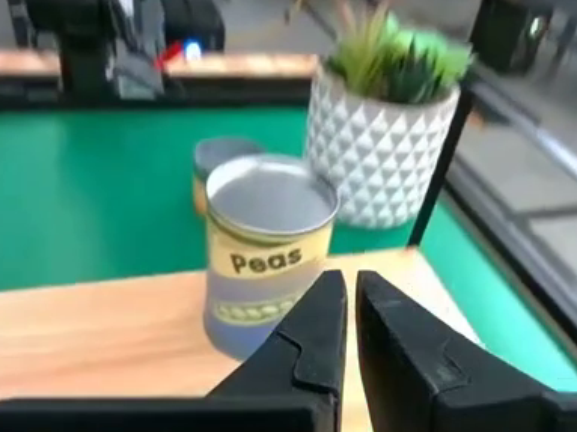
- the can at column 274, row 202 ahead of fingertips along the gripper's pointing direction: 5.2 inches
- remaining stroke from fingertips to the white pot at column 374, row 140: 12.0 inches
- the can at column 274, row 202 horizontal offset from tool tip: 1.2 inches to the left
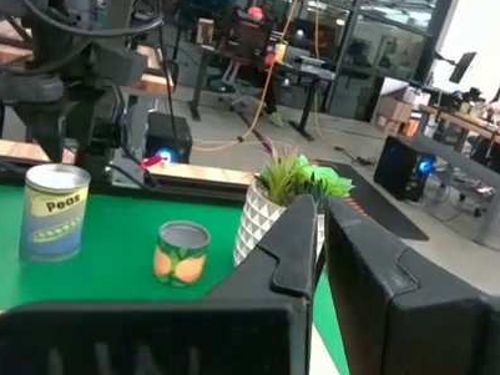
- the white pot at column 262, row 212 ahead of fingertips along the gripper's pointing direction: 13.9 inches
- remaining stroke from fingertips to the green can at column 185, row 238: 13.0 inches
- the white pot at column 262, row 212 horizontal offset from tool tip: 1.8 inches to the left
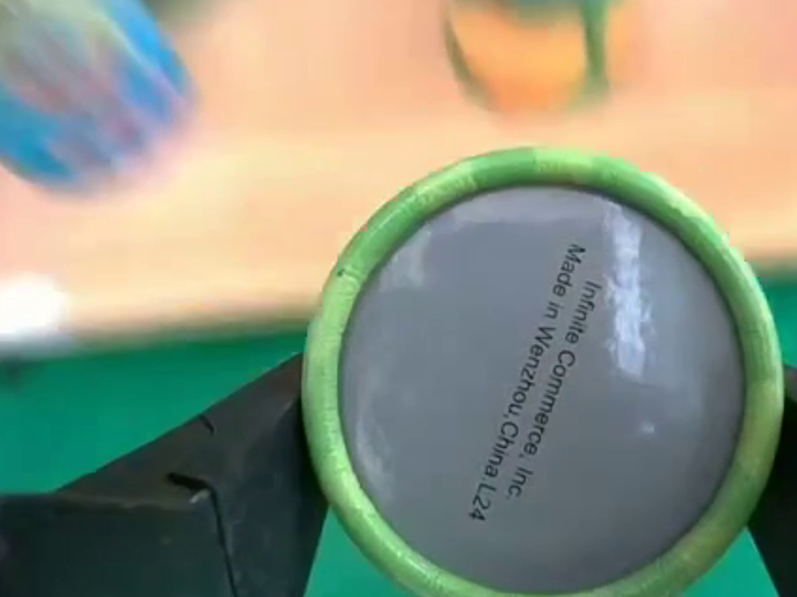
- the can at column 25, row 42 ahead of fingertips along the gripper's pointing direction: 2.6 inches
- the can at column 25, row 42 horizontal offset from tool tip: 4.9 inches to the left
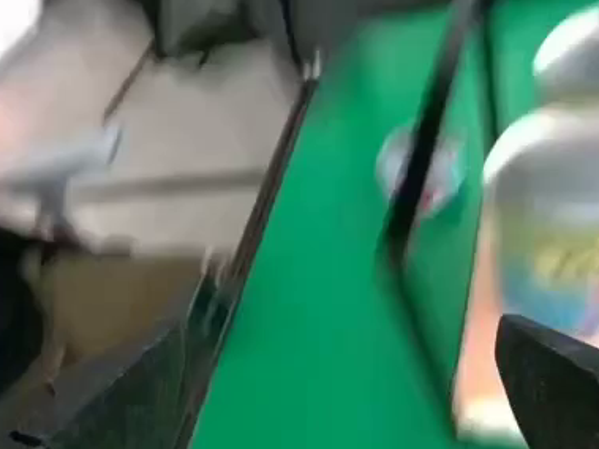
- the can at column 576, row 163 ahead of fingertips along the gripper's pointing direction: 4.6 inches
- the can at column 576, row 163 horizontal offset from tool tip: 4.0 inches to the right
